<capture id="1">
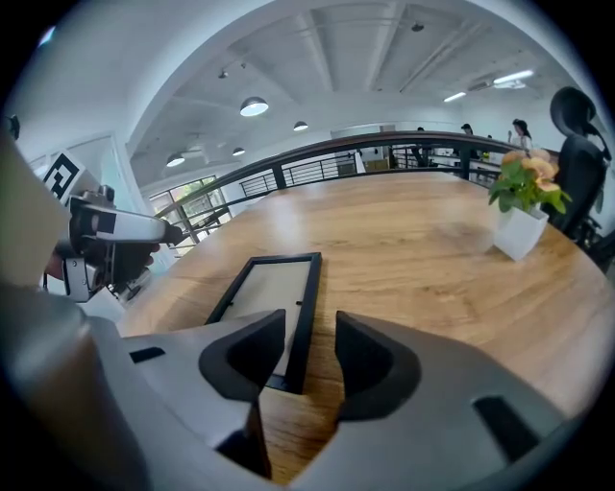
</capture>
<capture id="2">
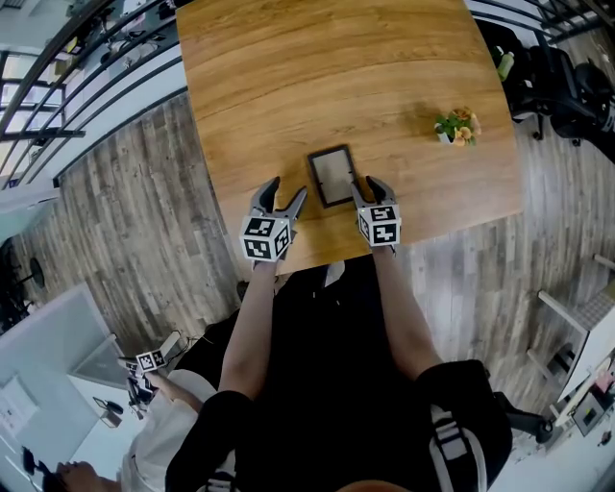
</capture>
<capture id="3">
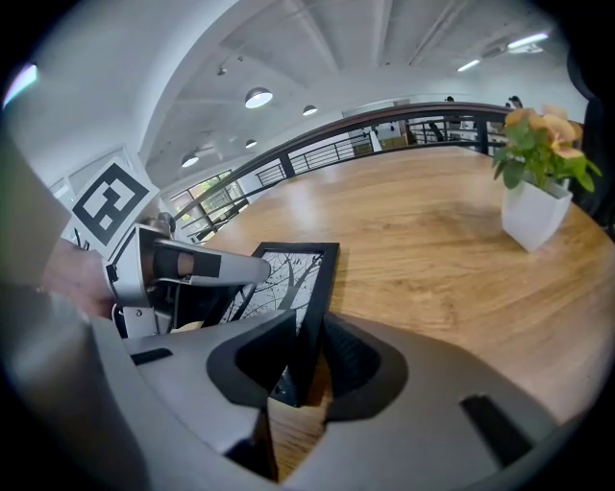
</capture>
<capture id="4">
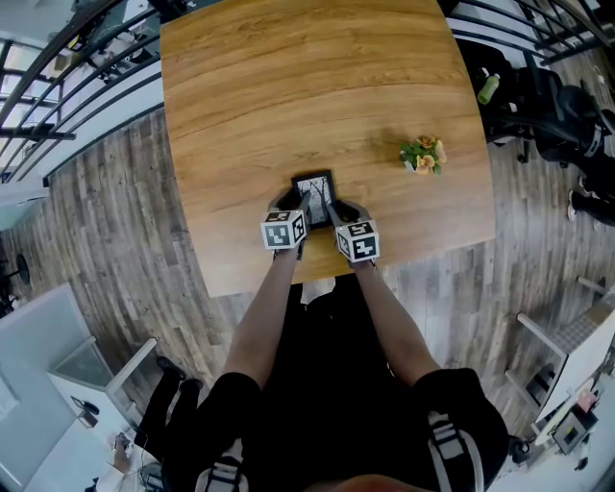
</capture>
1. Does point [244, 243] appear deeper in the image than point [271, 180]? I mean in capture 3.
no
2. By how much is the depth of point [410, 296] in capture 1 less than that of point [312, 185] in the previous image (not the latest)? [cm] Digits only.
36.8
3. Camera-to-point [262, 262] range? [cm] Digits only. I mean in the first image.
20.8
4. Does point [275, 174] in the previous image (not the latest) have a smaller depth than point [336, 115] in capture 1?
no
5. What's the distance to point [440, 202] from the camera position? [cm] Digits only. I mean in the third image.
17.4
